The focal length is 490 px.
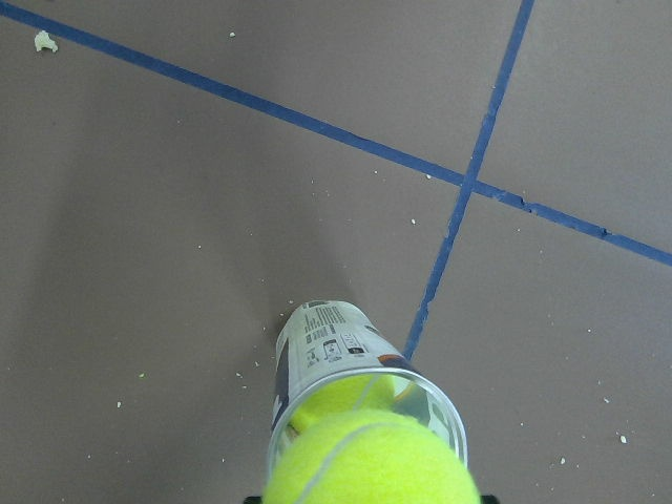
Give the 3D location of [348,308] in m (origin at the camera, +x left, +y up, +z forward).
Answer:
(-0.009, -0.040, 0.357)

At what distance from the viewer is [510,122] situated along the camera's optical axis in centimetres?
39.8

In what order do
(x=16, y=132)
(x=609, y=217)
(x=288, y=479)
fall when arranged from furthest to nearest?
(x=609, y=217) → (x=16, y=132) → (x=288, y=479)

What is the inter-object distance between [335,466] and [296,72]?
0.311 metres

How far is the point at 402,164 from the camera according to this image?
1.284ft

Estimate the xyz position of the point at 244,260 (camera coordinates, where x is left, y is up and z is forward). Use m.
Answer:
(0.072, -0.005, 0.384)

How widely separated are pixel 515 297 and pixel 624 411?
0.144m

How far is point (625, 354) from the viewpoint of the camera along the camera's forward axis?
421 mm

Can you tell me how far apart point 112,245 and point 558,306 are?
364mm

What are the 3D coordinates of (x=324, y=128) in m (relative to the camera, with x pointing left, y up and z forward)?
(0.009, 0.099, 0.384)

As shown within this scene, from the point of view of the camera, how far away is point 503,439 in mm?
414

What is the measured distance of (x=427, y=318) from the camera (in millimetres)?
401

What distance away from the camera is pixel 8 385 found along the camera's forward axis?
37.3cm

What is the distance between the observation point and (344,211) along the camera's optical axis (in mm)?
389

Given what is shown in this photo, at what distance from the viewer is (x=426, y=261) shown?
0.398 m

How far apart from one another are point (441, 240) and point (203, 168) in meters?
0.198

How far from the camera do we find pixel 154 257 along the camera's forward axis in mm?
378

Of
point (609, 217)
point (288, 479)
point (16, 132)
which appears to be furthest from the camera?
point (609, 217)

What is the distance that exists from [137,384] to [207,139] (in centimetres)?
20.0

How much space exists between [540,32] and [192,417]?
1.373 ft

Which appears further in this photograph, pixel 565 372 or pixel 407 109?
pixel 565 372

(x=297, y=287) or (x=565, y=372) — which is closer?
(x=297, y=287)

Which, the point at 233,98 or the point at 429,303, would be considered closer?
the point at 233,98
